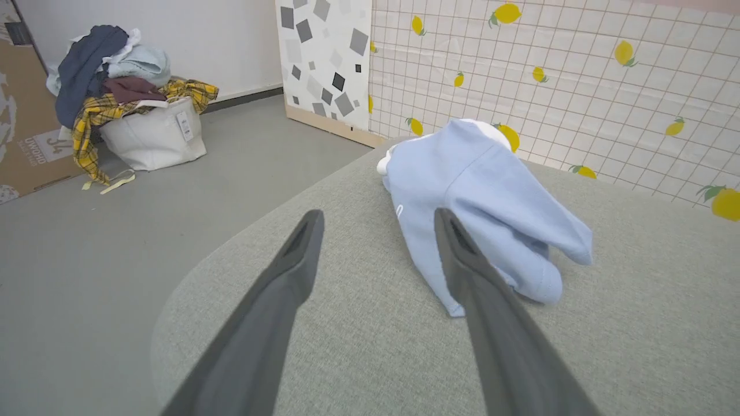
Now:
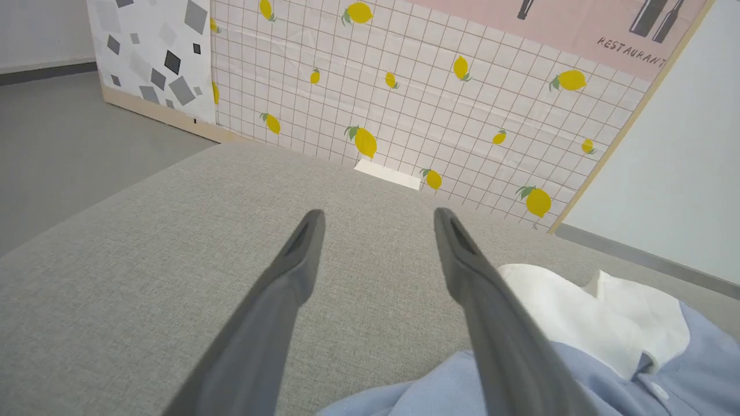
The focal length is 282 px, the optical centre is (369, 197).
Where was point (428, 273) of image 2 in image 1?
[598, 233]
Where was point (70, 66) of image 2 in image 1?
[262, 92]
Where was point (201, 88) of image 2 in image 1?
[359, 101]
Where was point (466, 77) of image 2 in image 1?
[630, 62]
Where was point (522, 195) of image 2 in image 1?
[706, 196]
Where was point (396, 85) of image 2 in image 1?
[545, 79]
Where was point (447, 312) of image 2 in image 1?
[621, 264]
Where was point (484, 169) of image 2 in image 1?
[654, 165]
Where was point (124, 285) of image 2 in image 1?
[366, 215]
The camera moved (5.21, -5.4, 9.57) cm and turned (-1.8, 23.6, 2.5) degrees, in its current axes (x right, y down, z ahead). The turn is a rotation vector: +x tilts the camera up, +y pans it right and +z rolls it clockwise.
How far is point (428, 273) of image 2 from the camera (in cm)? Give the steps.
Same point in image 1: (598, 233)
Lens distortion: small
Without the rotation = (598, 233) rotated by (1.8, -23.6, -2.5) degrees = (448, 212)
Shift in y = 212 − 273 = -61 px
Pixels from centre = 212 − 197 = 15 px
Depth = (focal length × move down − pixels from centre × move ahead) / shift = (282 × (-5.4) − 15 × 9.57) / (-61) = (-1522.8 − 143.55) / (-61) = -1666.35 / (-61) = 27.3 cm
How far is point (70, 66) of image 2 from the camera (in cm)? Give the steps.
Same point in image 1: (262, 92)
Lens distortion: too large to triangulate
Estimated depth ≈ 130.2 cm
